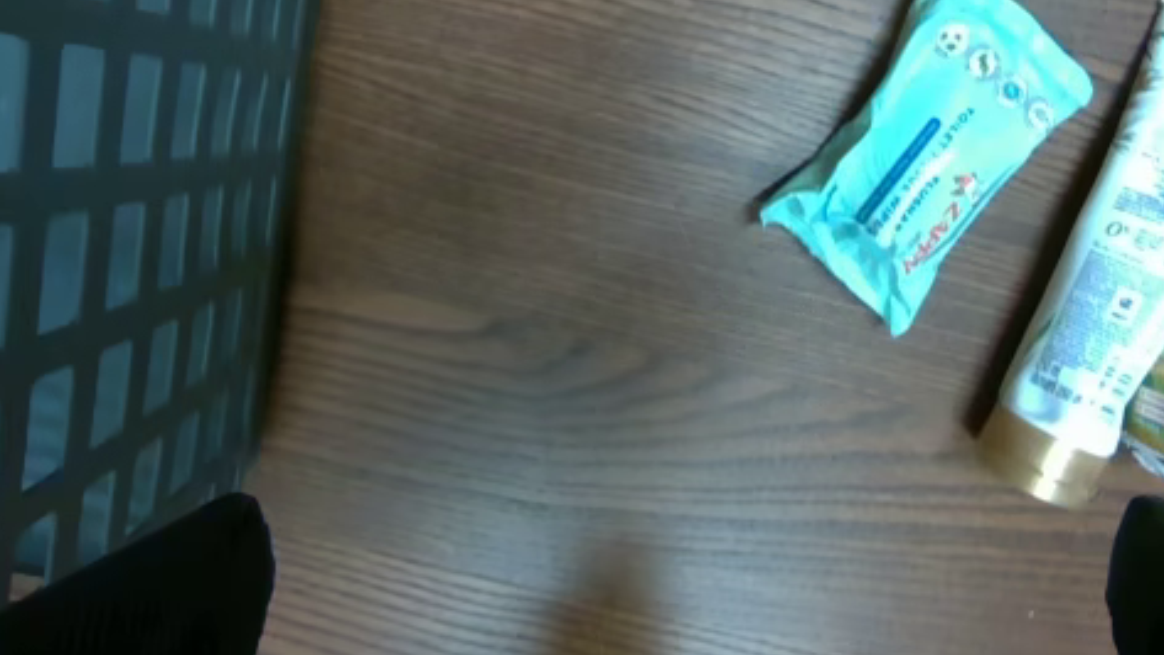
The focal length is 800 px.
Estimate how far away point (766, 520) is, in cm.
36.4
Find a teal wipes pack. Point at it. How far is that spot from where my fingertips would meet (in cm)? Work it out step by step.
Where the fingertips would meet: pixel (670, 541), depth ≈ 9.5 cm
Teal wipes pack: pixel (879, 205), depth ≈ 31.0 cm
Ahead = object depth - fingertip depth = 31.0 - 9.5 = 21.5 cm
Right of the fingertips ≈ 7.9 cm
Down from the fingertips ≈ -5.4 cm
Distance = √(ahead² + right² + down²) = √(21.5² + 7.9² + (-5.4)²) = 23.5 cm
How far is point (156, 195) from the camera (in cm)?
21.0
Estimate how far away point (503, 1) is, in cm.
32.8
